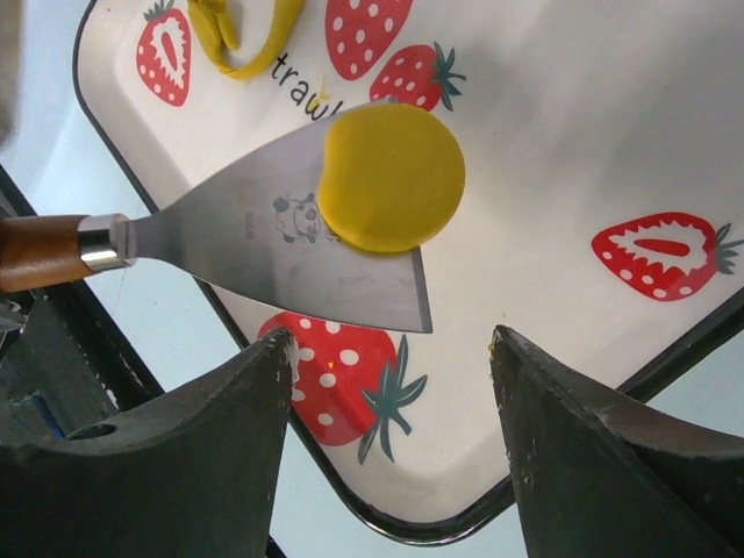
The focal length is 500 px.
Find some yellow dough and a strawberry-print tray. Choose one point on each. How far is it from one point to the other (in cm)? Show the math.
Yellow dough: at (391, 188), depth ≈ 15.8 cm
Strawberry-print tray: at (665, 122), depth ≈ 16.9 cm
Offset in the image plane ≈ 9.7 cm
Depth offset = 16.9 − 15.8 = 1.1 cm
Total distance = √(offset in the image plane² + depth offset²) = √(9.7² + 1.1²) = 9.8 cm
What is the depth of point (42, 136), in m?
0.357
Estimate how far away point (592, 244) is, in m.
0.180
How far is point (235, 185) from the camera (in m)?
0.172
